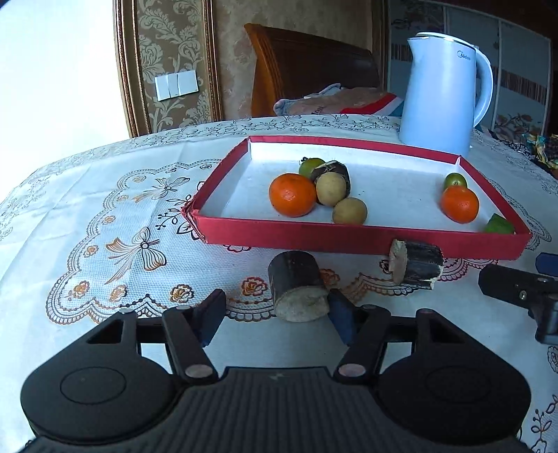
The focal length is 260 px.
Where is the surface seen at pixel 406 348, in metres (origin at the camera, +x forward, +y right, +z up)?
(0.131, 0.078, -0.070)

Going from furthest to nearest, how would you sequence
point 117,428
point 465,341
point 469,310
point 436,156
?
point 436,156 → point 469,310 → point 465,341 → point 117,428

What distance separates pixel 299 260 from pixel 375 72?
2794 millimetres

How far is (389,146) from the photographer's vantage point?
323 millimetres

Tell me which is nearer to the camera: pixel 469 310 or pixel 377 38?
pixel 469 310

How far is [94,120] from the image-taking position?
24.95 inches

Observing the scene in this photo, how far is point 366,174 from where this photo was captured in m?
0.313

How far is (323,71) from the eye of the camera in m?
1.393

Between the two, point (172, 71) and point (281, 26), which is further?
point (281, 26)

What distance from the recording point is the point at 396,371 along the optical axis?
56mm

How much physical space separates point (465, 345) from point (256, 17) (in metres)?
1.430

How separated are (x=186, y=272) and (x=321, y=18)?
6.393 ft

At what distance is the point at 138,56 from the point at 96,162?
1.583 feet

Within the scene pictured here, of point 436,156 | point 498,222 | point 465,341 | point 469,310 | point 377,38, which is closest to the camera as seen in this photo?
point 465,341

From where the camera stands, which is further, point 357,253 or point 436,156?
point 436,156

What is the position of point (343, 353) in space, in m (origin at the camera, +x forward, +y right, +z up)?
(0.137, 0.039, -0.071)

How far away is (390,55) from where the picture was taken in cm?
269.3

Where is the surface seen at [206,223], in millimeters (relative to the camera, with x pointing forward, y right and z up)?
(196, -53, 7)

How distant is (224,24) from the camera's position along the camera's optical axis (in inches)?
33.70

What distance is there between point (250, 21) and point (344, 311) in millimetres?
1353

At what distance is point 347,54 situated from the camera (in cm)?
164.6

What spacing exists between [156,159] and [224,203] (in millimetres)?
224

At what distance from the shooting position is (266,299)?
17.2 cm
